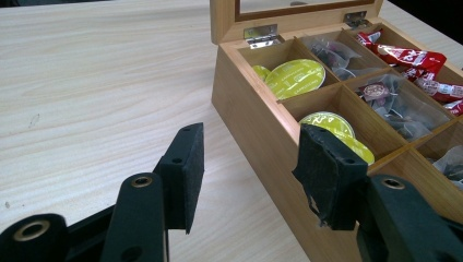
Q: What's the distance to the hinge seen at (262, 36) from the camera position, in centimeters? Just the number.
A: 22.7
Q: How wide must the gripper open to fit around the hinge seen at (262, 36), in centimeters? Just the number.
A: 1.9
